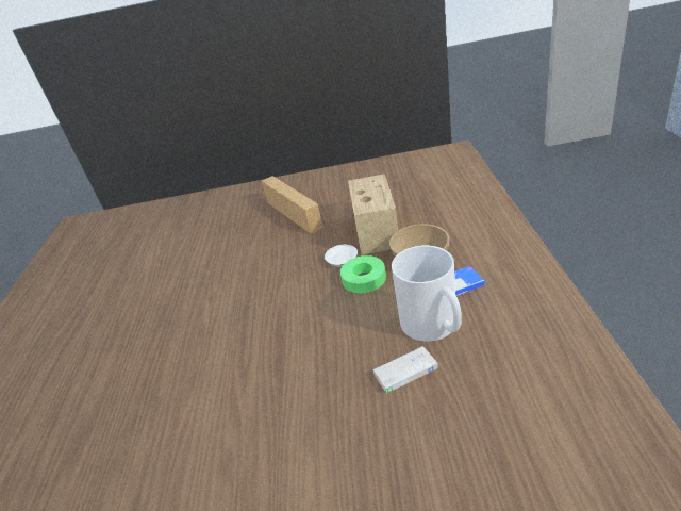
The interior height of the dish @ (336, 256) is 0.9 cm.
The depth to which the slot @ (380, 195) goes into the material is 0.3 cm.
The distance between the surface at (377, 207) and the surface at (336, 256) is 11.1 cm.
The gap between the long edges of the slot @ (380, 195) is 1.2 cm.
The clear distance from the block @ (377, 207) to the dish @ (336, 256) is 0.6 cm.
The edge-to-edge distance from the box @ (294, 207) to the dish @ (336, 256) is 8.1 cm.
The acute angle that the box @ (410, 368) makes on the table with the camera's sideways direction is 24 deg.
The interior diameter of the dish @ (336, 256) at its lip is 4.7 cm.
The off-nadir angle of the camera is 55 deg.
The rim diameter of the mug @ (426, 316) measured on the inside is 7.4 cm.
